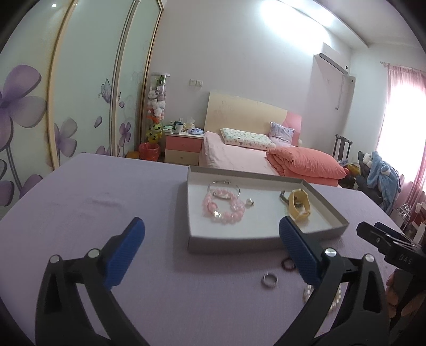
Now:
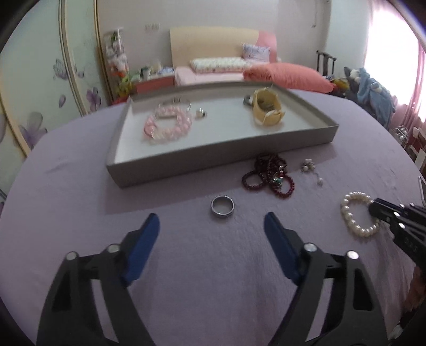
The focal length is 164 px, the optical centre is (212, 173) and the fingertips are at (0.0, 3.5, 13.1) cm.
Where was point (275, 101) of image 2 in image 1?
[305, 201]
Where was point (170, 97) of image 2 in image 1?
[223, 178]
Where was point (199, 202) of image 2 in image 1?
[253, 275]
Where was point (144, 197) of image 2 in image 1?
[212, 265]
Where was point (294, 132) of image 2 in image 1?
[319, 232]
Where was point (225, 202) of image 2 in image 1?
[271, 277]
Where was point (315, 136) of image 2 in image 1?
[331, 233]
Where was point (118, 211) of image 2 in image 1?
[189, 272]
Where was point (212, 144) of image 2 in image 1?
[265, 238]
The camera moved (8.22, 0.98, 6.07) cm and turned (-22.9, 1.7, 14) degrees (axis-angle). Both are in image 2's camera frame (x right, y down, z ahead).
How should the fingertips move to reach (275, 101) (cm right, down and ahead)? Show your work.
Match in image 1: (305, 201)
Lens distortion: too large to triangulate
Estimated depth ≈ 26.3 cm
Right of the camera ≈ 11.6 cm
Down from the camera ≈ -13.2 cm
Offset = (right, down, depth) - fingertips = (11.6, -13.2, 26.3) - (0.0, 3.5, 13.1) = (11.6, -16.7, 13.2) cm
Between the fingers? no
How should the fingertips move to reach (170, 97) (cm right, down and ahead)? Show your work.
Match in image 1: (223, 178)
Lens distortion: too large to triangulate
Estimated depth ≈ 29.8 cm
Right of the camera ≈ -8.4 cm
Down from the camera ≈ -15.5 cm
Offset = (right, down, depth) - fingertips = (-8.4, -15.5, 29.8) - (0.0, 3.5, 13.1) = (-8.4, -19.0, 16.7) cm
Between the fingers? no
